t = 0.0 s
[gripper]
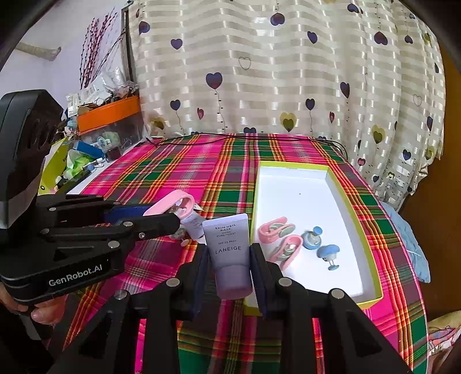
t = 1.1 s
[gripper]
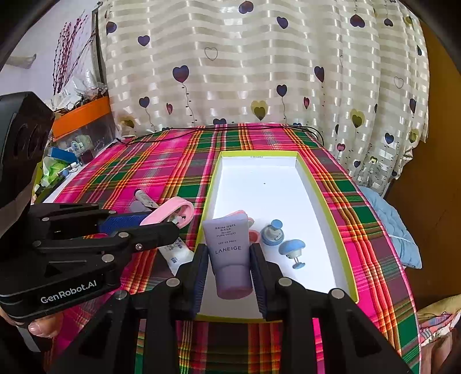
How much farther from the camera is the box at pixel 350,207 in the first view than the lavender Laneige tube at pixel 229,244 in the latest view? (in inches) 4.2 inches
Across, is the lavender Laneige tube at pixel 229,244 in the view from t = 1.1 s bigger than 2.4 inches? no
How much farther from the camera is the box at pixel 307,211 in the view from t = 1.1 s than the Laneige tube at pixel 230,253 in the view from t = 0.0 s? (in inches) 4.9 inches
